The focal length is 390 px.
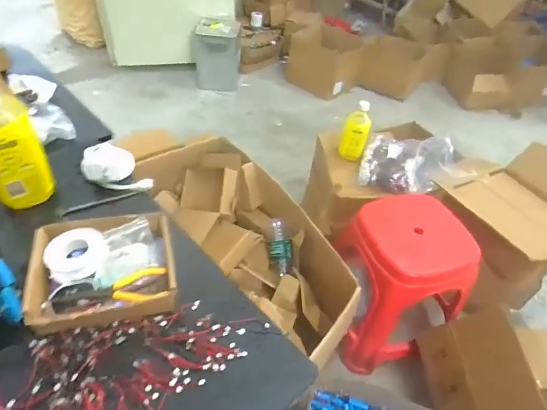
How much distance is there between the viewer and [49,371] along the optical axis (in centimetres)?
42.9

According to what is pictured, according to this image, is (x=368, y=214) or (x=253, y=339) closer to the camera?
(x=253, y=339)

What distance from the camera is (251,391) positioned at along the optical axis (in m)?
0.45

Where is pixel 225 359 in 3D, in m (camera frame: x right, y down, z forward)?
(-0.057, 0.186, 0.466)

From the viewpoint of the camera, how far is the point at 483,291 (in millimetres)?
1132

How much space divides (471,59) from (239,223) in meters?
1.63

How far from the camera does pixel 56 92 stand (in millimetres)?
855

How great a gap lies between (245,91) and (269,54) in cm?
28.8

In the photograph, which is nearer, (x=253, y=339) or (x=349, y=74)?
(x=253, y=339)

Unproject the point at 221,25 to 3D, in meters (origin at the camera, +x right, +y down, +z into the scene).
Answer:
(-0.273, -0.939, 2.027)

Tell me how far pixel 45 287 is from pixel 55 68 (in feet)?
6.84

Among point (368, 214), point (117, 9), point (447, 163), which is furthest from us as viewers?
point (117, 9)

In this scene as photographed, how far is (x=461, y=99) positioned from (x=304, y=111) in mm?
893

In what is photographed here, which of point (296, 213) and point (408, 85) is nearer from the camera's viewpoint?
point (296, 213)

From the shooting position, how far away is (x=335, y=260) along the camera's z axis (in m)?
0.98

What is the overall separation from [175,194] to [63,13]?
1.59 m

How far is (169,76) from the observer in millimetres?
2207

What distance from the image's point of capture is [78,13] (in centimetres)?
206.8

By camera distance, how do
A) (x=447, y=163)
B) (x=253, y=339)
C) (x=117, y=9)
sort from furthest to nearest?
(x=117, y=9), (x=447, y=163), (x=253, y=339)

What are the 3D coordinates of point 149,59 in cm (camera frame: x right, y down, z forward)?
(-70.2, -82.5, 218.8)

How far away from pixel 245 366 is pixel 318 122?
159.1 centimetres

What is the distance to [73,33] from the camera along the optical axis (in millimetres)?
2106

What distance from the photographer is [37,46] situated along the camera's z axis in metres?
2.19
